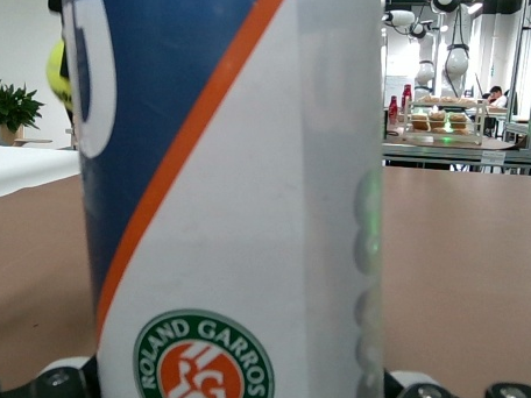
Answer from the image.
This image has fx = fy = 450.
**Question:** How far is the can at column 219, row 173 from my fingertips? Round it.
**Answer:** Something like 10 centimeters.

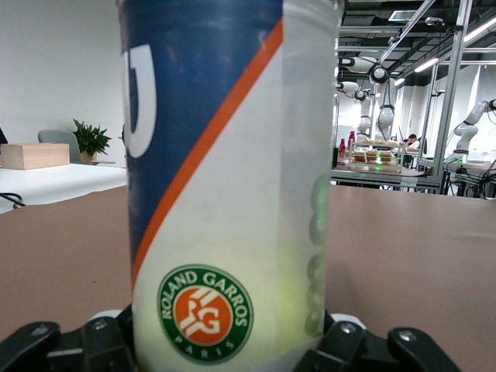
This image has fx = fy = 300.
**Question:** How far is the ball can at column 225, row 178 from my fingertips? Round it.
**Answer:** Something like 10 centimeters.

